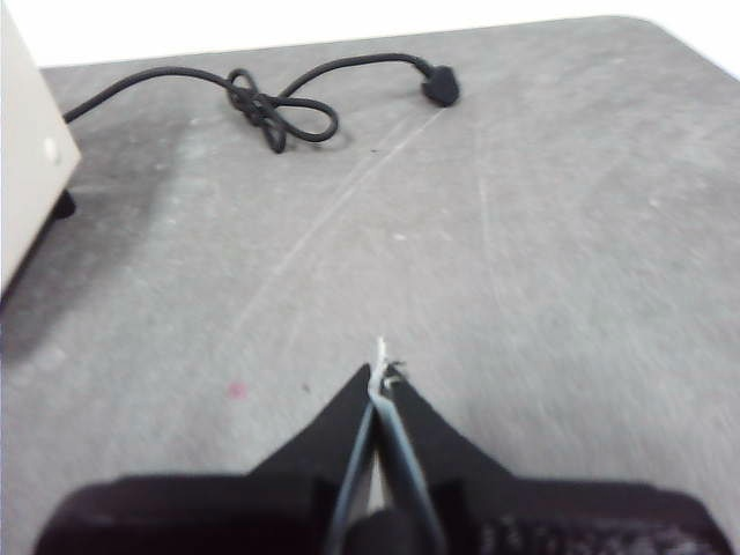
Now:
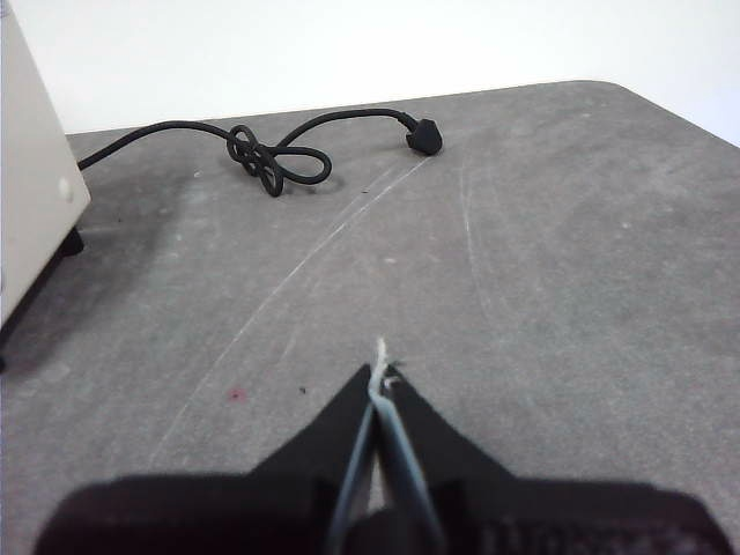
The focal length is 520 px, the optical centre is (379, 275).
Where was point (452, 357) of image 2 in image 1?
[462, 356]
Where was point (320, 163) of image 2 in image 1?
[326, 118]
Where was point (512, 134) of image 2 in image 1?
[536, 83]
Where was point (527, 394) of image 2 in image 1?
[540, 403]
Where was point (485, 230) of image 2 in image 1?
[502, 203]
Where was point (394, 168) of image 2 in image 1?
[407, 121]
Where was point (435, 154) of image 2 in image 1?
[451, 104]
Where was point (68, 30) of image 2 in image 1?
out of view
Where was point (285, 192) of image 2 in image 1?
[288, 148]
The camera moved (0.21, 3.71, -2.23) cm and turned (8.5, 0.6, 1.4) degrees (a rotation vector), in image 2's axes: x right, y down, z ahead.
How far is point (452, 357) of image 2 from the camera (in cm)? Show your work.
Match in image 1: (462, 356)
Lens distortion: small
With the camera's turn undone = (462, 356) rotated by (-8.5, -0.6, -1.4) degrees = (462, 435)
Parallax in y = 435 - 357 = 78 px
Pixels from centre = 435 - 275 = 160 px
Depth = (focal length * move down - pixels from centre * move ahead) / parallax = (520 * 3.71 - 160 * (-2.23)) / 78 = (1929.2 - (-356.8)) / 78 = 2286 / 78 = 29.3 cm
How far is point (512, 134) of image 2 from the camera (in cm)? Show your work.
Match in image 1: (536, 83)
Lens distortion: small
With the camera's turn undone = (536, 83) rotated by (-8.5, -0.6, -1.4) degrees = (520, 164)
Parallax in y = 164 - 134 = 30 px
Pixels from centre = 164 - 275 = -111 px
Depth = (focal length * move down - pixels from centre * move ahead) / parallax = (520 * 3.71 - (-111) * (-2.23)) / 30 = (1929.2 - 247.53) / 30 = 1681.67 / 30 = 56.1 cm
